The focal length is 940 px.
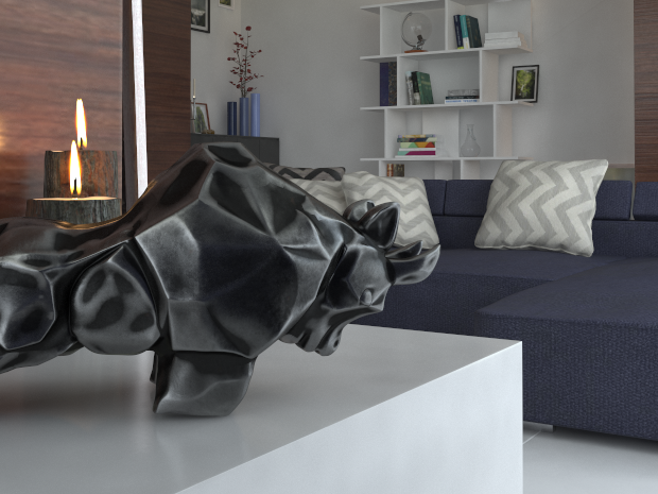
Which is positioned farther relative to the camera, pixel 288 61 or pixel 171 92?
pixel 288 61

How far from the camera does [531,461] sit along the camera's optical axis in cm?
214

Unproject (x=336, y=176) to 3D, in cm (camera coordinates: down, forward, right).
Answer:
(-34, 455, 4)

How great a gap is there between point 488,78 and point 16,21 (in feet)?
18.4

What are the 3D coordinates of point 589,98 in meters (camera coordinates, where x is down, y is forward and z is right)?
(-0.96, 6.05, 1.68)

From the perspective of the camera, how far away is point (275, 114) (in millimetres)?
7309

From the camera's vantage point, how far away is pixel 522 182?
12.9 ft

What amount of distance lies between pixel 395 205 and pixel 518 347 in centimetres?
25

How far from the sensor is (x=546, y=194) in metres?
3.82

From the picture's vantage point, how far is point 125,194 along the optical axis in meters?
1.01

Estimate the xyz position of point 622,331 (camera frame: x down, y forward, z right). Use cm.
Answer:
(19, 220, 67)

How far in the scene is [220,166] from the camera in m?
0.51

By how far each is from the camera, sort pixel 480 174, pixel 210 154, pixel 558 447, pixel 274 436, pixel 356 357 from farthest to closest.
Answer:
pixel 480 174
pixel 558 447
pixel 356 357
pixel 210 154
pixel 274 436

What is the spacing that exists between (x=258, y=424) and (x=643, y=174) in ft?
15.1

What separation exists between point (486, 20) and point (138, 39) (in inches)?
224

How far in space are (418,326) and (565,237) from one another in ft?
2.49

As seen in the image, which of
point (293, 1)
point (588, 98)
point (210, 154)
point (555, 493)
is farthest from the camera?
point (293, 1)

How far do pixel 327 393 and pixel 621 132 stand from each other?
576 cm

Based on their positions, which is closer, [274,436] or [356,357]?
[274,436]

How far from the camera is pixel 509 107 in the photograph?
627 cm

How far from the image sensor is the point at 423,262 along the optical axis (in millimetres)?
549

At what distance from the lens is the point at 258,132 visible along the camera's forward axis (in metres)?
7.28

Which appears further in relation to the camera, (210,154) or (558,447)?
(558,447)
